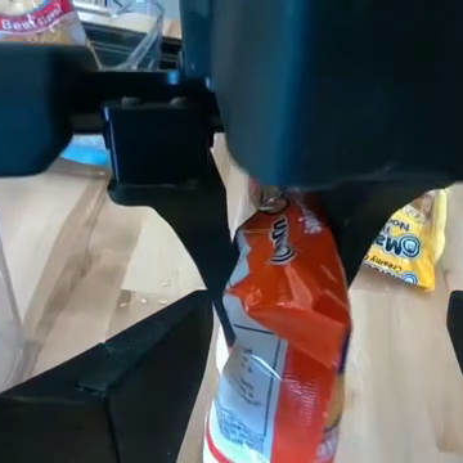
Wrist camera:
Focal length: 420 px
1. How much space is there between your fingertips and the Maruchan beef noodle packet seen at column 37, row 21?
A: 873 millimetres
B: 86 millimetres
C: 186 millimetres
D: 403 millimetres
D
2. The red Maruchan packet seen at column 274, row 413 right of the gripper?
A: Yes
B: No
B
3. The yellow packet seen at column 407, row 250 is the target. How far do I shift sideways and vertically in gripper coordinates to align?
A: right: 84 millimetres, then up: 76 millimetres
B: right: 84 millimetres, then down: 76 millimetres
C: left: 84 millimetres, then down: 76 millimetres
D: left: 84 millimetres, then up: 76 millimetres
B
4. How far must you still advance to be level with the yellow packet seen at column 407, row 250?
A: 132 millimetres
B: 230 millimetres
B
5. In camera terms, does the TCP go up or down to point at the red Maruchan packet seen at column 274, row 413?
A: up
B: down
B
